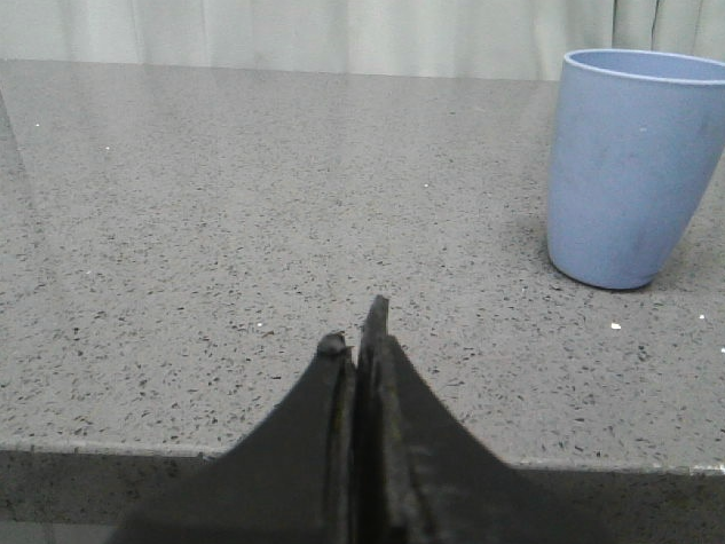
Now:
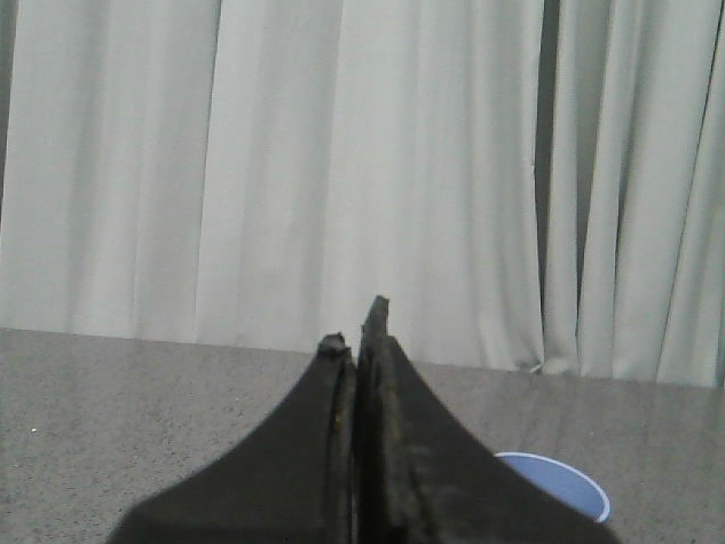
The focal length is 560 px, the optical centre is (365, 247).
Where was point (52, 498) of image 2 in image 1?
[62, 171]
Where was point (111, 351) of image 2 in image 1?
[119, 72]
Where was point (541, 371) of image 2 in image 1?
hidden
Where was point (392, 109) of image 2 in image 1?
out of view
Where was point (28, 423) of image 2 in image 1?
[31, 121]
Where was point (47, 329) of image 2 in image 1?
[48, 58]
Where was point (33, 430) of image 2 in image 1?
[38, 126]
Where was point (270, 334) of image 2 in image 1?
[294, 53]
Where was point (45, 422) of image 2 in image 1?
[50, 120]
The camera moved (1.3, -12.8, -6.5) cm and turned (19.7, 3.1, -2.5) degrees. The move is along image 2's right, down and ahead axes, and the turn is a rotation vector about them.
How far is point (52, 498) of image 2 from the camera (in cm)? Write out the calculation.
Match in image 1: (62, 171)
Lens distortion: small
Corrected for the turn = (62, 171) rotated by (-19.7, -3.1, 2.5) degrees = (18, 352)
Shift in y = 352 − 498 = -146 px
Pixels from centre = 352 − 247 = 105 px
Depth = (focal length × move down − pixels from centre × move ahead) / shift = (560 × (-12.8) − 105 × (-6.5)) / (-146) = (-7168 − (-682.5)) / (-146) = -6485.5 / (-146) = 44.4 cm
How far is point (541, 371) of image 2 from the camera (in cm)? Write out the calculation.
Match in image 1: hidden, so can't triangulate
Depth ≈ 86.0 cm
